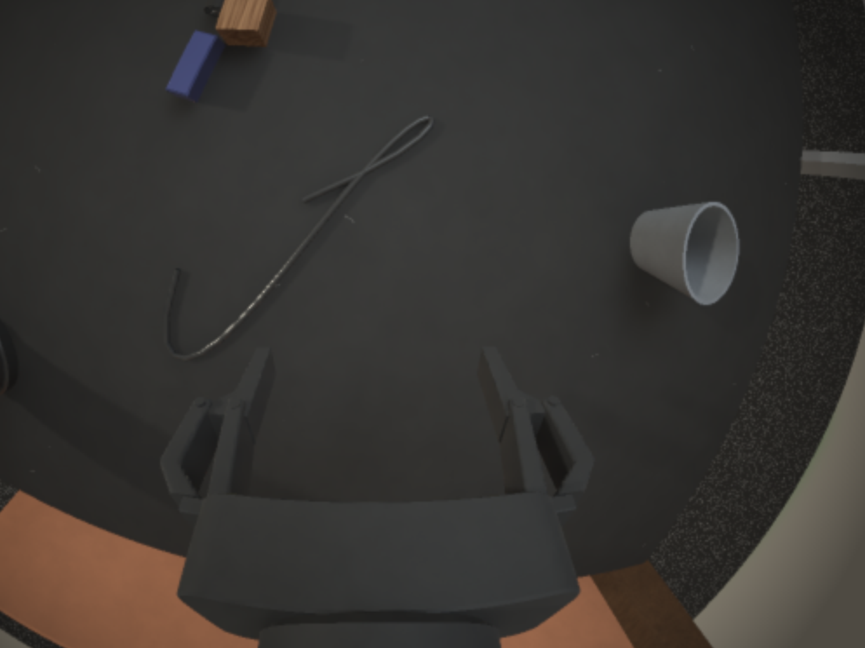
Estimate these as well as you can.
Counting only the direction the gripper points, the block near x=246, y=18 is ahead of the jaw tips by 12.8 centimetres.
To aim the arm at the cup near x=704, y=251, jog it 29.0 centimetres right and 2.3 centimetres up.
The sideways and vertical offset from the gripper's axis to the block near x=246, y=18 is 8.5 centimetres left and 17.8 centimetres up.
